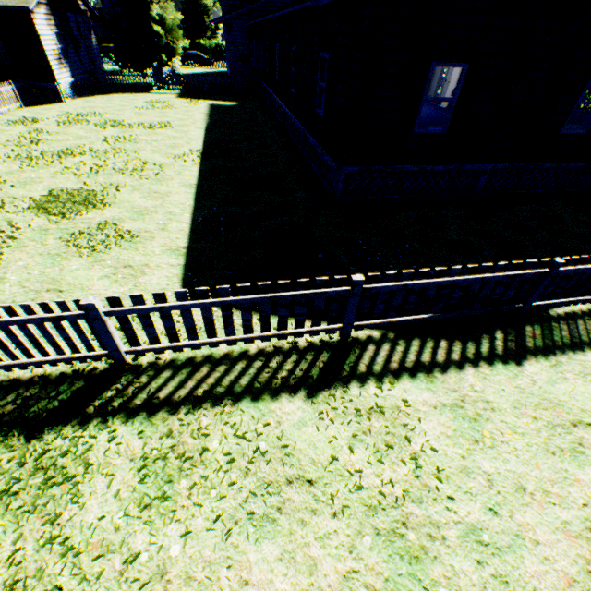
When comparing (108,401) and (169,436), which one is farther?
(108,401)

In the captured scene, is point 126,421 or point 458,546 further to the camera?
point 126,421

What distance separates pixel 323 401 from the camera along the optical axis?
13.6 ft

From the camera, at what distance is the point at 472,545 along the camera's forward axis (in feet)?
10.0

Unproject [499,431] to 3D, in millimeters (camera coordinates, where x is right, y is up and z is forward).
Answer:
(2743, -1835, 3980)

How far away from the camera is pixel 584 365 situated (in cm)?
489

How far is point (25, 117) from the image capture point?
621 inches

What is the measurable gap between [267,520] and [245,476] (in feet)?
1.62

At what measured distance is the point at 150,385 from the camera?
427cm

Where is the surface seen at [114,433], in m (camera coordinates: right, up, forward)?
(-2.29, -1.75, 3.74)

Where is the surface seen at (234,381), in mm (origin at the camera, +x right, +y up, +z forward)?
(-909, -1278, 4375)

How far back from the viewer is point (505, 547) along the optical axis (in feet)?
10.0

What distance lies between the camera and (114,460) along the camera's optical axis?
3512 millimetres

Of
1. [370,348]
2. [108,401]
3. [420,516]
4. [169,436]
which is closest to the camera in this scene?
[420,516]

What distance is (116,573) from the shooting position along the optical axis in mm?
2783

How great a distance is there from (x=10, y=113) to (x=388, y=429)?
2444 cm

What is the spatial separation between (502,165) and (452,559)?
422 inches

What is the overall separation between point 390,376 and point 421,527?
73.9 inches

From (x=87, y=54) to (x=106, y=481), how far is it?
3177 centimetres

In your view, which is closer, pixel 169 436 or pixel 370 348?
pixel 169 436

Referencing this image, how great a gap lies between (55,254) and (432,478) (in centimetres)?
823

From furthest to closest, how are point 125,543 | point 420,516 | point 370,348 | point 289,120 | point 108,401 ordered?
point 289,120 > point 370,348 > point 108,401 > point 420,516 > point 125,543

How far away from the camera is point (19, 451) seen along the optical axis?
3451 millimetres
